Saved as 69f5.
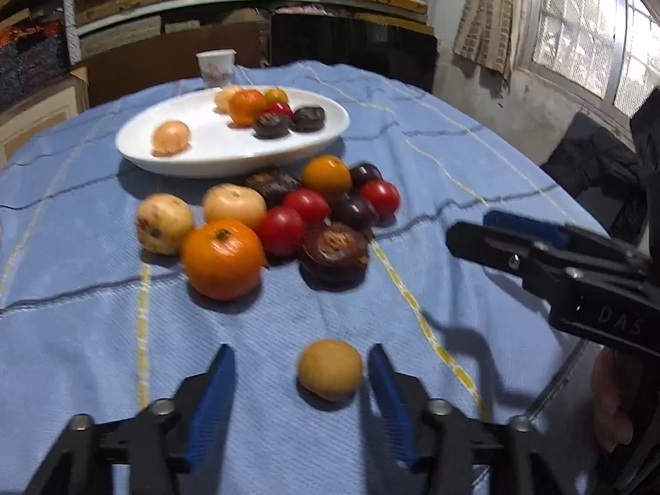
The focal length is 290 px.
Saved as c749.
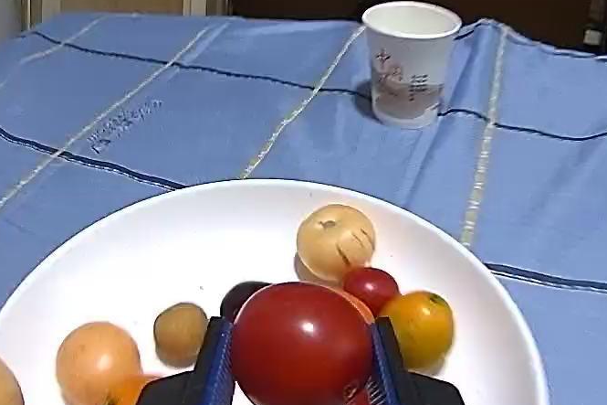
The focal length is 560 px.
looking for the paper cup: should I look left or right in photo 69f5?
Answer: left
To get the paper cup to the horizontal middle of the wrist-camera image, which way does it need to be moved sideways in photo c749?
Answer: left
